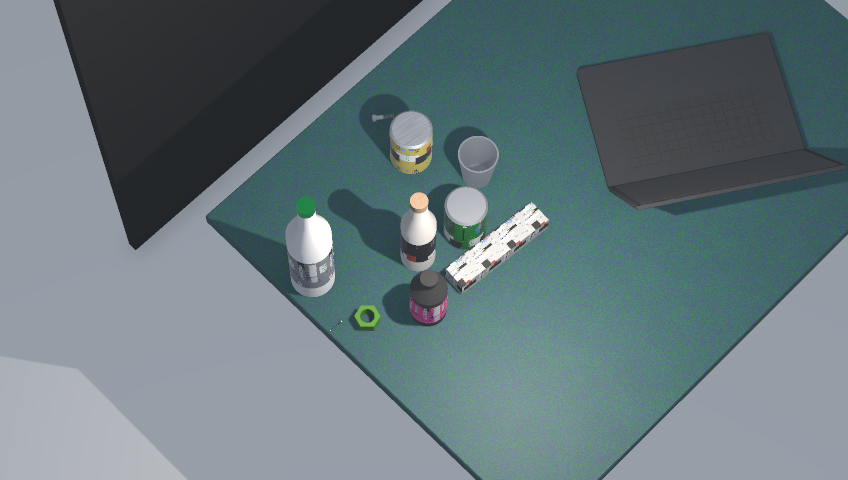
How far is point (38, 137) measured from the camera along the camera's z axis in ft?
14.168

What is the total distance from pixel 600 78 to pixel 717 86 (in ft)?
0.687

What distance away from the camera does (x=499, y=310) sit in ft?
11.550

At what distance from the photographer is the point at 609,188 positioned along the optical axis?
3594mm

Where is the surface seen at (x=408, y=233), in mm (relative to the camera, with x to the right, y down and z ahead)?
(-26, -11, 3416)

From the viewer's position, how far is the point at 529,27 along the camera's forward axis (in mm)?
3736

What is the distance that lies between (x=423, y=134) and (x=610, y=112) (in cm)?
36.0

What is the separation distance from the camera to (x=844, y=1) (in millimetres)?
4467

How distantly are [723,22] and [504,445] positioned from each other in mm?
903

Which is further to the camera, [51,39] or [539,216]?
[51,39]

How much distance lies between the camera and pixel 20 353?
4130 millimetres

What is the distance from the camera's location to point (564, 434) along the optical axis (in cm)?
343.5

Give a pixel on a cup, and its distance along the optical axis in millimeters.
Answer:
(477, 160), 3615 millimeters

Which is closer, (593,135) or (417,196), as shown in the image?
(417,196)

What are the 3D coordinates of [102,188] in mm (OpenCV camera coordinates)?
(-668, -107, 4274)

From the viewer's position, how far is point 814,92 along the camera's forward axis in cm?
369.0

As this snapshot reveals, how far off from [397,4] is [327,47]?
0.216 m

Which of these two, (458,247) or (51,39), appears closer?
(458,247)

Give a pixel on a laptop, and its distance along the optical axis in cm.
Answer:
[696, 123], 364.9 cm
